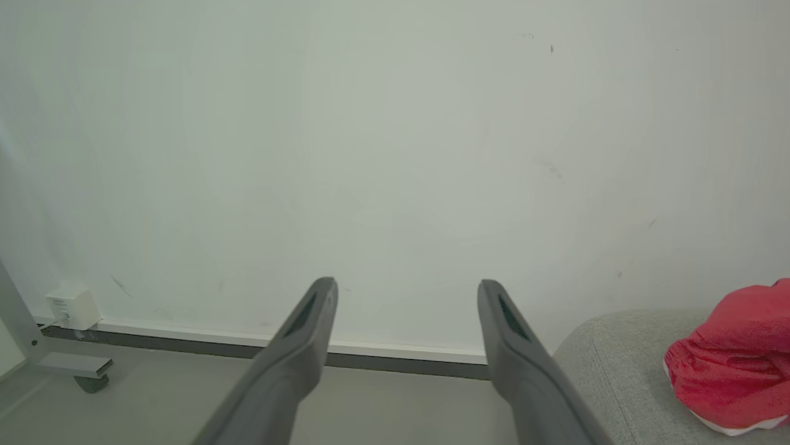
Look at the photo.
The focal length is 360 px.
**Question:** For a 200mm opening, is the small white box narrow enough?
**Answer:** yes

